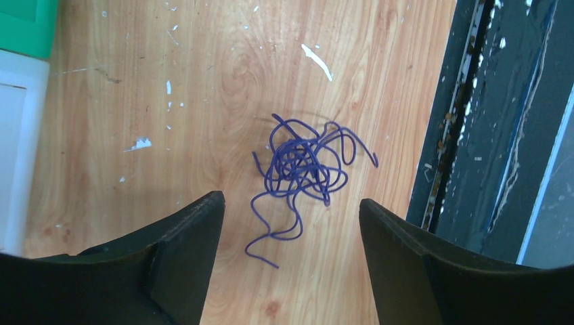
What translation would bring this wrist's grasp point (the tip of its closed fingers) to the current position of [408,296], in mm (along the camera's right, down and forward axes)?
(35, 21, -63)

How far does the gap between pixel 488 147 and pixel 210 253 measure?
0.906 ft

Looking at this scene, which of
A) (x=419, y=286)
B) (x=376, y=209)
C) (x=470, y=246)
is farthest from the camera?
(x=470, y=246)

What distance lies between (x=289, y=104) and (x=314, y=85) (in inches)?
0.95

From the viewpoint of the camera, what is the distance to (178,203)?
0.212 m

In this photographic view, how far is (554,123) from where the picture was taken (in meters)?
0.291

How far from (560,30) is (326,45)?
0.230 m

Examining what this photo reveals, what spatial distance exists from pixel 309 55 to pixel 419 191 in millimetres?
175

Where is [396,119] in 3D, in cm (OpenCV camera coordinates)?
(8.8, -3.9, 24.6)

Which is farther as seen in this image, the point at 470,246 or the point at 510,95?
the point at 470,246

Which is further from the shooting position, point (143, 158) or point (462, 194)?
point (462, 194)

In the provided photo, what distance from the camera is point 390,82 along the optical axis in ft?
0.775

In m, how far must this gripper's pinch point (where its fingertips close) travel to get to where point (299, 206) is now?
0.091

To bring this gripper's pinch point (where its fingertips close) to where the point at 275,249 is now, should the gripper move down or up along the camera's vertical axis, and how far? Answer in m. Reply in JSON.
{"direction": "down", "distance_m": 0.051}

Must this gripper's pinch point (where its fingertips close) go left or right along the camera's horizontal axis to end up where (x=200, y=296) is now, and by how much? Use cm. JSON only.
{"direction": "left", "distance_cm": 3.7}

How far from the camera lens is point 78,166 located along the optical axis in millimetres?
189

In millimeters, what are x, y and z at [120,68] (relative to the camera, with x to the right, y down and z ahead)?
(-109, -61, 184)

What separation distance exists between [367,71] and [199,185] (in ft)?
0.509

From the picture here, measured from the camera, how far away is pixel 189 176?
21.0 cm

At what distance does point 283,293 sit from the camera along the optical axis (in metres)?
0.254

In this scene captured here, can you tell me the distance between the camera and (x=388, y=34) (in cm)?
22.7

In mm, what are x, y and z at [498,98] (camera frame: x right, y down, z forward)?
(193, -63, 271)

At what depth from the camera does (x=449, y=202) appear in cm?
28.3

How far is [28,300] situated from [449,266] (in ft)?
0.259

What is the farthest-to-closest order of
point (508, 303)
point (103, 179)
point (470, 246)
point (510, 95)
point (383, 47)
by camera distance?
point (470, 246)
point (510, 95)
point (383, 47)
point (103, 179)
point (508, 303)

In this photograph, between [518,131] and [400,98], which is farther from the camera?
[518,131]

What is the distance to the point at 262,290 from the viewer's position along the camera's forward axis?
248 mm
